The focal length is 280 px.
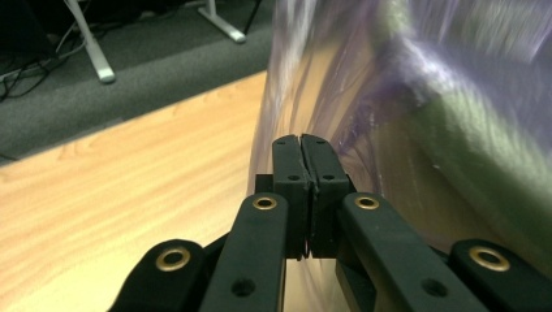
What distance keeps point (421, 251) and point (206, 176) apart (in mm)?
242

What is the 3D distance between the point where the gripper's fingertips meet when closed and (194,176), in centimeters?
18.7

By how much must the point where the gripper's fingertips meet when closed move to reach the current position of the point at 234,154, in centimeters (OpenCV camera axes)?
(-5.3, -1.0, 18.7)

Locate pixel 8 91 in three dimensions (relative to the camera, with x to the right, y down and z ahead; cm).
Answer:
(-122.7, -29.7, 128.8)

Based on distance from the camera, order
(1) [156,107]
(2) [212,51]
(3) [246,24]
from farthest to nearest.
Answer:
(3) [246,24] → (2) [212,51] → (1) [156,107]

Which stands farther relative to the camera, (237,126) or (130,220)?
(237,126)

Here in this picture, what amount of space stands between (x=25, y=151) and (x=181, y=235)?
4.020 ft

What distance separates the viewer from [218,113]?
1.115 ft

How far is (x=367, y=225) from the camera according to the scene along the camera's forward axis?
65 mm

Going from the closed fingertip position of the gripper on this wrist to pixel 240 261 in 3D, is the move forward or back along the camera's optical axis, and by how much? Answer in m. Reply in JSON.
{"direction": "back", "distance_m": 0.058}

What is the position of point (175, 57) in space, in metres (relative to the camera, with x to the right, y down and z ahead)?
(-0.561, -0.547, 1.562)

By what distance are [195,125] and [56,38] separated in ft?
5.615

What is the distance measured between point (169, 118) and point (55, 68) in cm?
154.2

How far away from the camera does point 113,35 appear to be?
166.2cm

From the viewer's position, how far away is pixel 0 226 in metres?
0.232

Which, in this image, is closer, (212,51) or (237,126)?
(237,126)

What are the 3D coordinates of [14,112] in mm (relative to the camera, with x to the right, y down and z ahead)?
(-1125, -189, 1208)

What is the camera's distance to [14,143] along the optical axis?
1.100 meters

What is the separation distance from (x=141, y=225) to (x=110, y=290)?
0.173ft

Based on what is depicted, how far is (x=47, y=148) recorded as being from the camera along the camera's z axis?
1096 millimetres

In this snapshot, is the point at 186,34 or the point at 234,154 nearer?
the point at 234,154

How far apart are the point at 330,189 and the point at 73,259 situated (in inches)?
9.15

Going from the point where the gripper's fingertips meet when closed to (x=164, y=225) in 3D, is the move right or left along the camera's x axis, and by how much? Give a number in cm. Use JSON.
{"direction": "left", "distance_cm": 10.5}

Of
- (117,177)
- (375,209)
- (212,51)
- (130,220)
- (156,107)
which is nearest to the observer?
(375,209)

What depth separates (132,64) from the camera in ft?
4.910

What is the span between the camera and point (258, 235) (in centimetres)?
6.2

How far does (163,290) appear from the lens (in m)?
0.051
